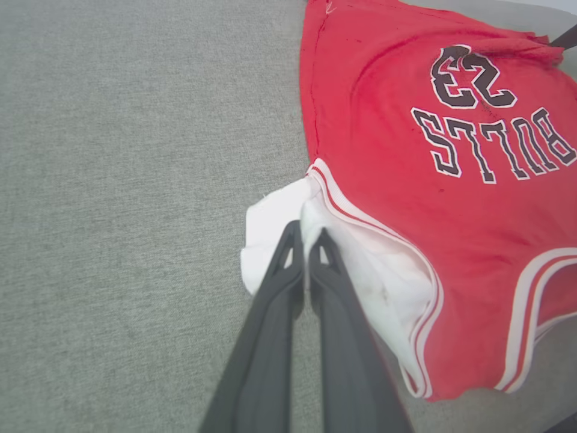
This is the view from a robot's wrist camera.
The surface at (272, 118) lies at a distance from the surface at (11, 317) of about 7.6 in.
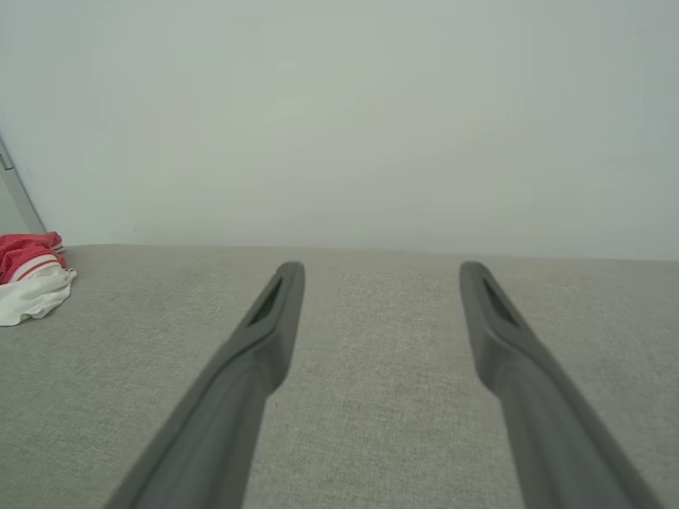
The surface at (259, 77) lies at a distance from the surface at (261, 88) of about 0.7 in.
